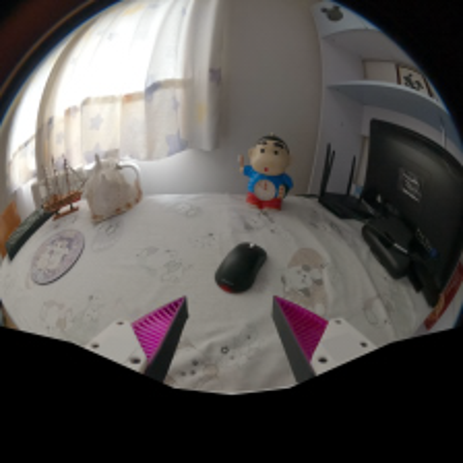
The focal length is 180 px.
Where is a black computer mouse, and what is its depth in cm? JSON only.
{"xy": [238, 271], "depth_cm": 30.1}
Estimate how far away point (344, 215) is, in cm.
53.3
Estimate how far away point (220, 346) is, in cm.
21.0
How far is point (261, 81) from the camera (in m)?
0.575
